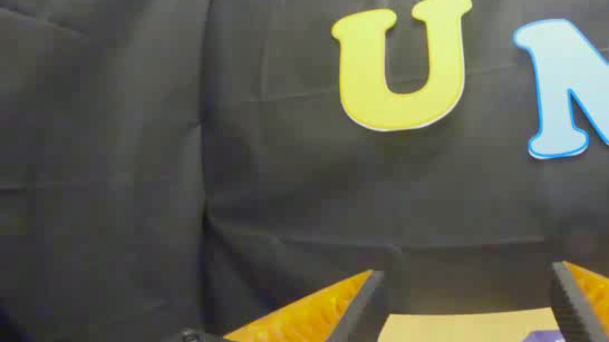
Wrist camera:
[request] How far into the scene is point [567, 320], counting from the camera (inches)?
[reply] ~3.7 in
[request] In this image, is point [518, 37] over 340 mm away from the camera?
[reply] Yes
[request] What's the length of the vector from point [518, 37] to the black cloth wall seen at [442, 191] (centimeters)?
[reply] ~44.1 cm
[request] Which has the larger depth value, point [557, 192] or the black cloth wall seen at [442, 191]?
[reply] The black cloth wall seen at [442, 191]
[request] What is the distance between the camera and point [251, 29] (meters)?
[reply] ~1.167 m
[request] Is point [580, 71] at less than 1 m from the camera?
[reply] Yes
